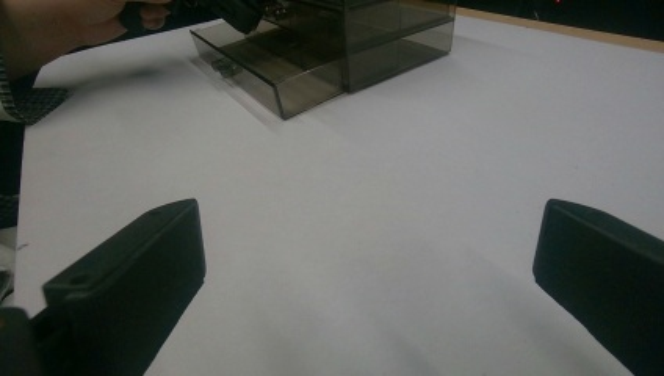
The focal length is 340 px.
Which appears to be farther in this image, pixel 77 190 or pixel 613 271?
pixel 77 190

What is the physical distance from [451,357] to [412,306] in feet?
0.08

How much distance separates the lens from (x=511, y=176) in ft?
0.66

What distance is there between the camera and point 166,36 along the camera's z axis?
0.51 metres

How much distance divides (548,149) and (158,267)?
235 mm

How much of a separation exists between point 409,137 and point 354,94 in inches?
3.25

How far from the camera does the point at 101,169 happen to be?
24.4 centimetres

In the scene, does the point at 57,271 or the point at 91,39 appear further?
the point at 91,39

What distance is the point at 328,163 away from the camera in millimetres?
228

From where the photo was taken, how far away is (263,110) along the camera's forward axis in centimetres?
29.6

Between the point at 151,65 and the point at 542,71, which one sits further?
the point at 151,65

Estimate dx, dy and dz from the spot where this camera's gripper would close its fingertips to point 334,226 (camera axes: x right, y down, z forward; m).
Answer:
(-0.007, 0.014, 0.072)

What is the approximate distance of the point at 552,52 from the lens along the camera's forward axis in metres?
0.34

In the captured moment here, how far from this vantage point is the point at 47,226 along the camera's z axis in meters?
0.20

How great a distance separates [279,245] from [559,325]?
12.7 cm

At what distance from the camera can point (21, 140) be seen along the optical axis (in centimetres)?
31.0

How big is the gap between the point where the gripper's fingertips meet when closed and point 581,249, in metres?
0.06

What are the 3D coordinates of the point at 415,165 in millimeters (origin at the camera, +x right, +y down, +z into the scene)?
(54, -14, 219)

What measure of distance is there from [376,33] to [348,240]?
19.8cm

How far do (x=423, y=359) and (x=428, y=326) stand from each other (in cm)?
1.4

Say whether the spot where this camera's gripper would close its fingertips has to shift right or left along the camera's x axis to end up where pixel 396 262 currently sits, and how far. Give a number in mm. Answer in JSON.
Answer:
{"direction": "right", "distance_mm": 22}

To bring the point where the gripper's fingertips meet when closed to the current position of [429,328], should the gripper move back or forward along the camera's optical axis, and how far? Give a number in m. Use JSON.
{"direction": "forward", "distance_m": 0.024}

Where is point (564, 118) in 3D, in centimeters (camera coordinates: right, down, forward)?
(16.9, -5.0, 24.5)

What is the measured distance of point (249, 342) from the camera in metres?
0.14

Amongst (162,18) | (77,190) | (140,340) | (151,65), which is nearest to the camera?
(140,340)

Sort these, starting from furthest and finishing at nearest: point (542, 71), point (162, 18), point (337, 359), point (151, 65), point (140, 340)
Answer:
point (151, 65), point (162, 18), point (542, 71), point (337, 359), point (140, 340)

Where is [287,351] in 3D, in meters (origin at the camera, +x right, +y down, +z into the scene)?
(-0.017, 0.065, 0.134)
